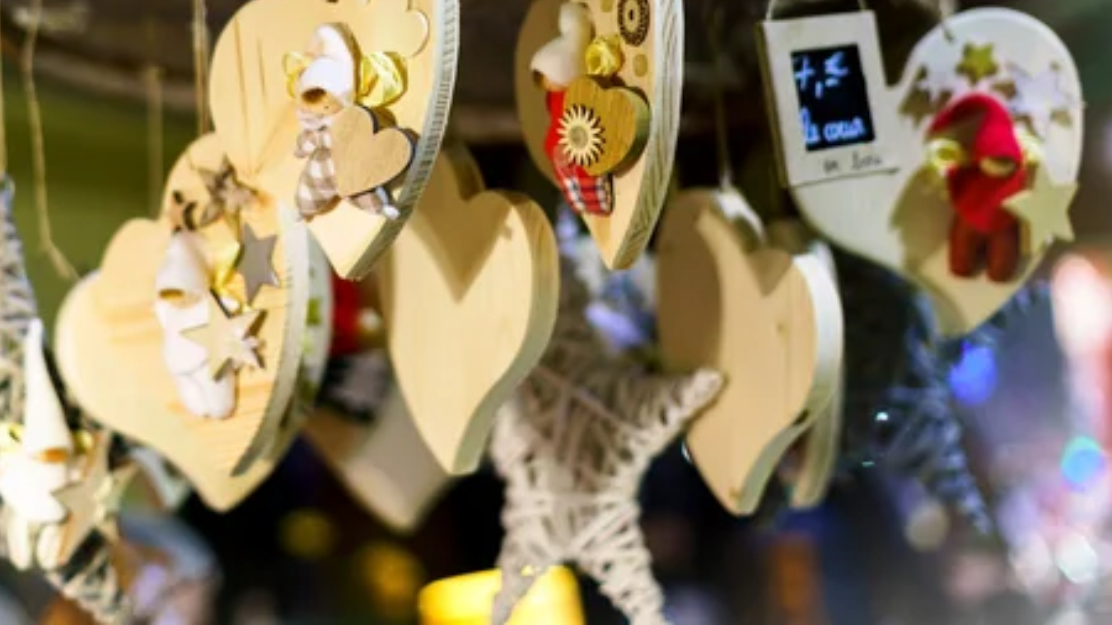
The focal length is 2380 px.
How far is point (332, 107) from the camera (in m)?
0.828
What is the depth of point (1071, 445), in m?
1.358
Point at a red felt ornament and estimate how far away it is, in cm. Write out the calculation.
Pixel: (979, 184)
Opposite edges: (972, 95), (992, 280)
Size in the image = √((992 - 972)² + (280 - 95)²) = 186 px
Actual size ≈ 7.6 cm
Distance from the camera = focal length × actual size / size in the image = 2380 × 7.6 / 186 = 97.2 cm
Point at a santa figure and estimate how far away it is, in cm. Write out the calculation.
Pixel: (35, 468)
Opposite edges: (30, 566), (38, 322)
Size in the image = √((38 - 30)² + (566 - 322)²) = 244 px
Actual size ≈ 9.8 cm
Distance from the camera = focal length × actual size / size in the image = 2380 × 9.8 / 244 = 95.6 cm
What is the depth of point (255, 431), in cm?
90.8
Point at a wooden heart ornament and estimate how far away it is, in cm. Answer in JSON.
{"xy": [344, 70], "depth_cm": 82.5}
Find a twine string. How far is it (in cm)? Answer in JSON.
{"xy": [38, 124], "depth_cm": 107.2}
